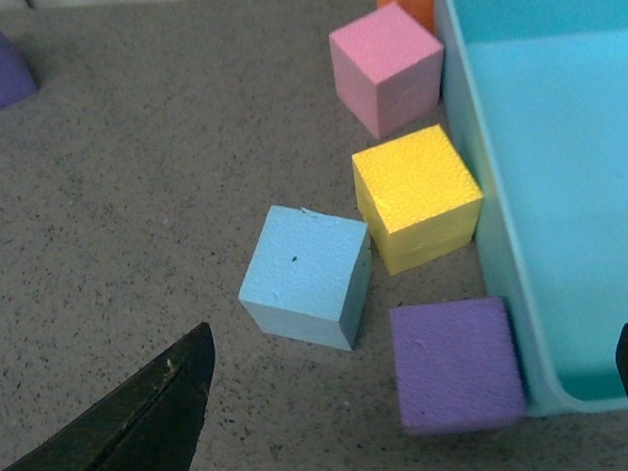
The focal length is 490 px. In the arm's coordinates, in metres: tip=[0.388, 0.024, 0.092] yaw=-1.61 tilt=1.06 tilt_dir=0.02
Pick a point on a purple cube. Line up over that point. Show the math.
Purple cube: pixel (457, 371)
Going straight down, the gripper lands at: (409, 439)
Gap right in the picture ≈ 0.023 m
Gap up in the picture ≈ 0.027 m
Picture right, in the arm's axes = (cos(yaw), sin(yaw)) = (cos(-1.61), sin(-1.61)) = (-0.039, -0.999)
Picture up, in the arm's axes = (-sin(yaw), cos(yaw)) = (0.999, -0.039)
Move = gap right · picture right + gap up · picture up = 0.023 · (-0.039, -0.999) + 0.027 · (0.999, -0.039) = (0.026, -0.024) m
New position = tip + move = (0.388, 0.024) + (0.026, -0.024) = (0.414, 0.000) m
Distance to move = √(0.026² + (-0.024)²) = 0.035 m
Lined up to begin with (within 0.02 m)? 0.035 ≥ 0.02, so no
